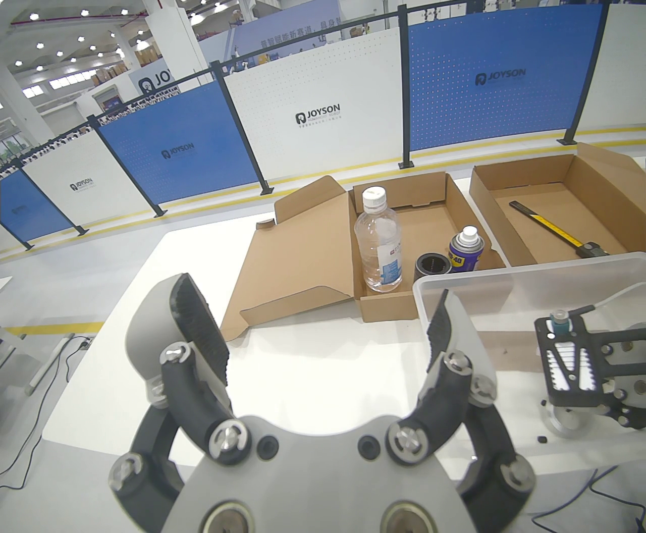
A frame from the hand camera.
**Which object, pixel <268, 125> or the bin @ <506, 273>, has more distance to the camera?**
It would be pixel <268, 125>.

**Using depth, how far is the bin @ <506, 273> from pixel <268, 125>? No need to be exact.**
Somewhere around 2.5 metres.

**Is pixel <437, 124> or is pixel <69, 259> the farther one from the camera?**
I think pixel <69, 259>.

